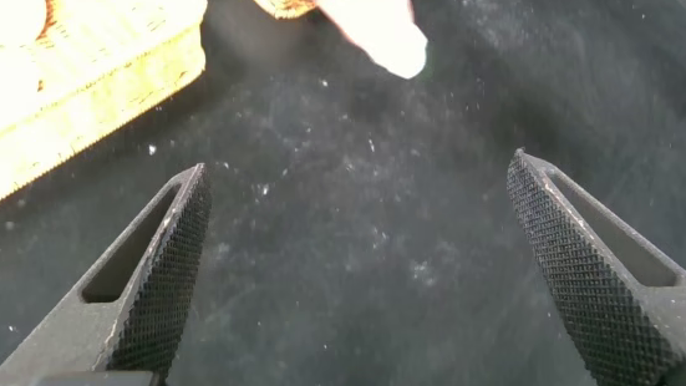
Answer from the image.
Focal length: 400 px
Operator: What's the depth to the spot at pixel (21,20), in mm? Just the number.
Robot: 296
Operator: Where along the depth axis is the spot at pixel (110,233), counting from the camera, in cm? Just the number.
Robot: 27.3
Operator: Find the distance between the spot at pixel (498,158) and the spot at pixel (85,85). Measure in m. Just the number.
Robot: 0.343
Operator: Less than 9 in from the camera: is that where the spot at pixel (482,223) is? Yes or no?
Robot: No
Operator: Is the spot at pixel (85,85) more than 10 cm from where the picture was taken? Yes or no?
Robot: Yes
